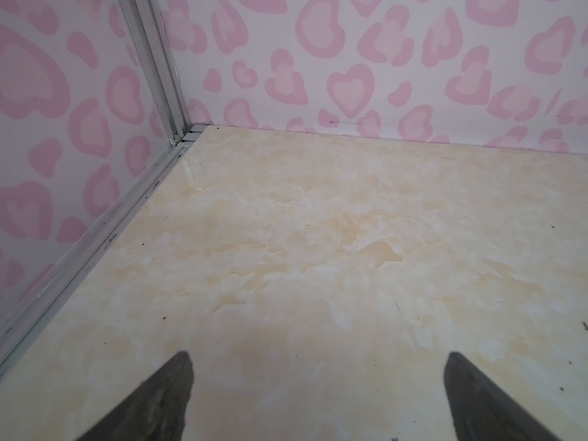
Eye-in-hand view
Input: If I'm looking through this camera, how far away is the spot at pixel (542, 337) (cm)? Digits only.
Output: 19.2
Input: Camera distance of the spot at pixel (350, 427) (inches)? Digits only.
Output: 6.4
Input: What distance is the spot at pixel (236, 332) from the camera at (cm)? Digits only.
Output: 20.9
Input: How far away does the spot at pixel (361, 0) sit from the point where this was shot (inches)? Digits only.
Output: 13.1
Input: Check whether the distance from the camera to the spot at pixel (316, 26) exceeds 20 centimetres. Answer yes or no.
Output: yes
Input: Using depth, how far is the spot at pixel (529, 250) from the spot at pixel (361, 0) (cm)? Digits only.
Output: 34.4
